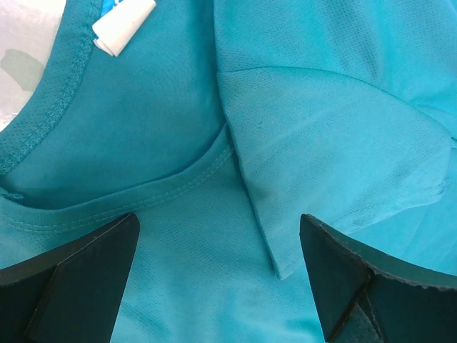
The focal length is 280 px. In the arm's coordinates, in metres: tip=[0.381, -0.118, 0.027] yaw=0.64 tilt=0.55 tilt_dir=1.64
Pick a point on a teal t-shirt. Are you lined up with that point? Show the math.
Teal t-shirt: pixel (241, 117)
Going straight down, the gripper lands at: (212, 210)
Offset right in the image ≈ 0.015 m
Offset up in the image ≈ 0.052 m
Image right, in the arm's axes = (cos(yaw), sin(yaw)) = (cos(0.64), sin(0.64)) = (0.802, 0.597)
Image up, in the arm's axes = (-sin(yaw), cos(yaw)) = (-0.597, 0.802)
Move = offset right * image right + offset up * image up = 0.015 * (0.802, 0.597) + 0.052 * (-0.597, 0.802) = (-0.019, 0.051) m
New position = tip + move = (0.381, -0.118) + (-0.019, 0.051) = (0.362, -0.067) m
Distance to move = sqrt((-0.019)^2 + 0.051^2) = 0.054 m
Lined up (within 0.02 m)? 0.054 >= 0.02, so no
